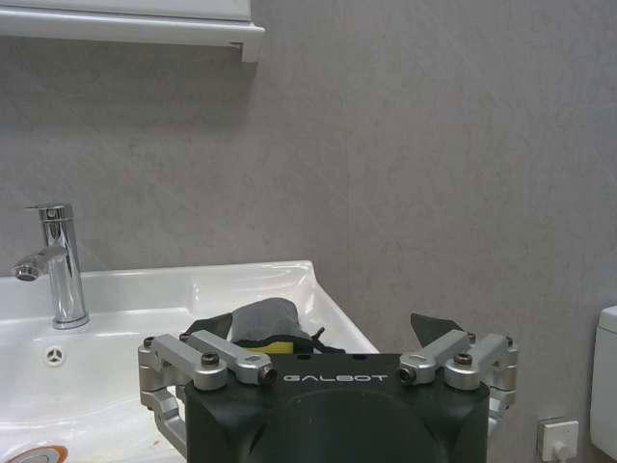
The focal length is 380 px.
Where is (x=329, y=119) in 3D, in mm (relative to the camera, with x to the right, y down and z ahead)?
(47, -219, 709)

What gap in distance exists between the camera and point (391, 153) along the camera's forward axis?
0.741 metres

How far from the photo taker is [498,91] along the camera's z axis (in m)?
0.769

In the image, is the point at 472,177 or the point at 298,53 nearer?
the point at 298,53

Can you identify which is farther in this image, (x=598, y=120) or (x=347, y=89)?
(x=598, y=120)

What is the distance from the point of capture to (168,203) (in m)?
0.670

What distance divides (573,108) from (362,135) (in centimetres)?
48.5

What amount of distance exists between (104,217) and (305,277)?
368 millimetres

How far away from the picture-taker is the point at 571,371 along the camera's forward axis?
0.881 metres

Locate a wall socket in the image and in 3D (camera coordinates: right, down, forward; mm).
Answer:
(560,435), at (588, 460, 853)

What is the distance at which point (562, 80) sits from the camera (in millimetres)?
794

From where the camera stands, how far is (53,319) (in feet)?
1.932

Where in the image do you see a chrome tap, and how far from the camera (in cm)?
(58, 266), 56.6 cm

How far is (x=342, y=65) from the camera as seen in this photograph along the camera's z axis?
0.702 metres

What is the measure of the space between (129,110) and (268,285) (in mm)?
388

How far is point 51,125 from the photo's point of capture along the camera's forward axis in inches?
24.36

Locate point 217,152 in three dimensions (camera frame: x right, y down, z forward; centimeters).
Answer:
(-15.7, -14.8, 67.6)

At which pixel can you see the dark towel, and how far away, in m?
[259, 317], 0.485 m

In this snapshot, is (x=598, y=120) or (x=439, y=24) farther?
(x=598, y=120)

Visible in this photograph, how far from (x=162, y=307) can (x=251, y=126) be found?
0.358 m
